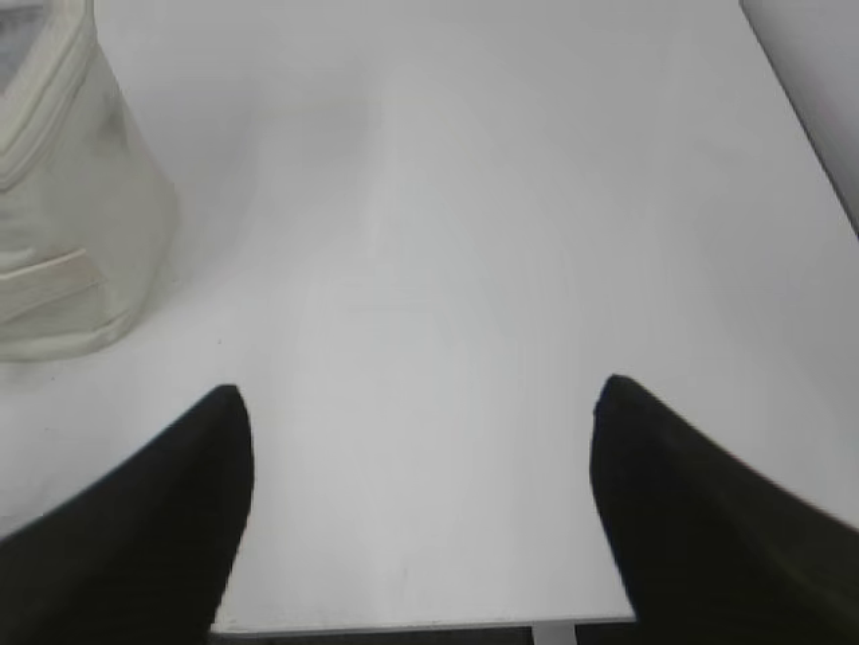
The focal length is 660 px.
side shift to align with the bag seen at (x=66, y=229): left by 16.2 centimetres
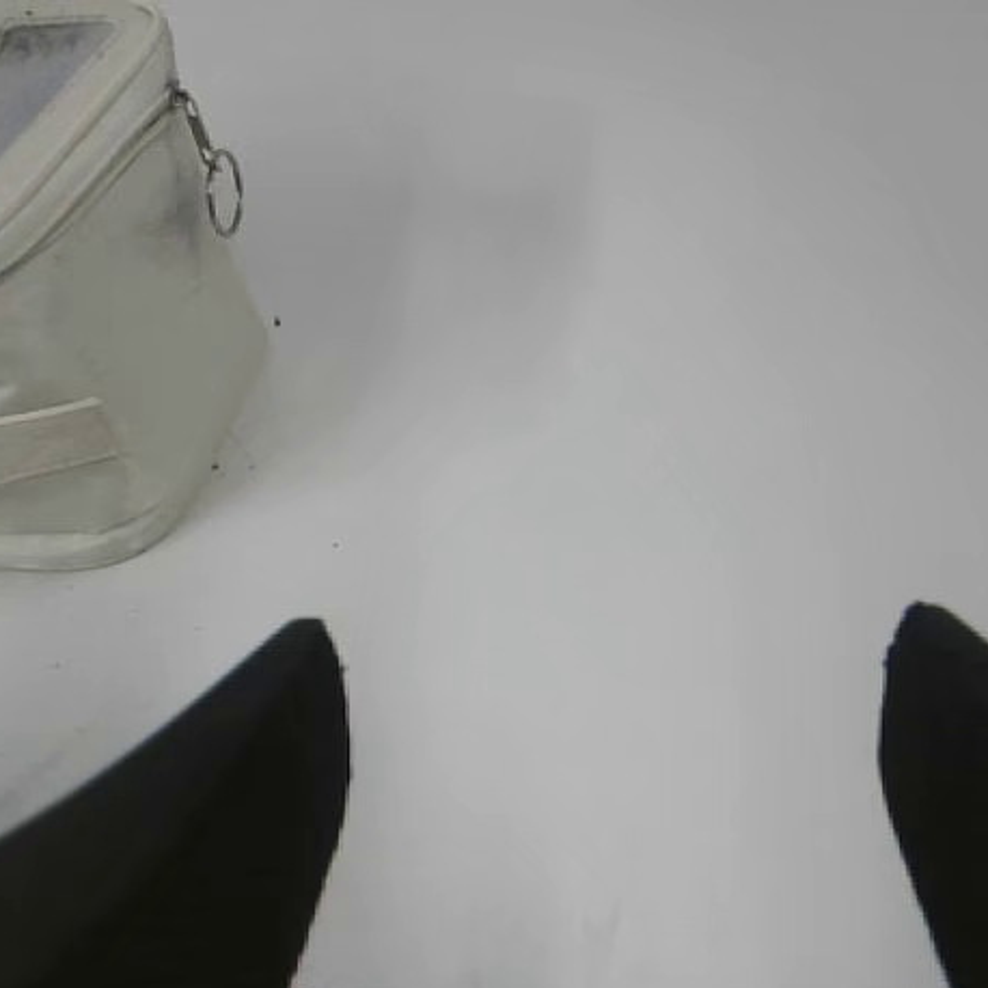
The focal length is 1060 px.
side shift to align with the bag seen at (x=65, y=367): left by 15.5 centimetres
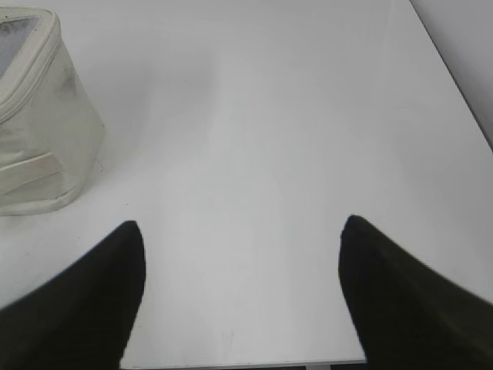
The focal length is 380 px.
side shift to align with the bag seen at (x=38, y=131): left by 16.1 centimetres
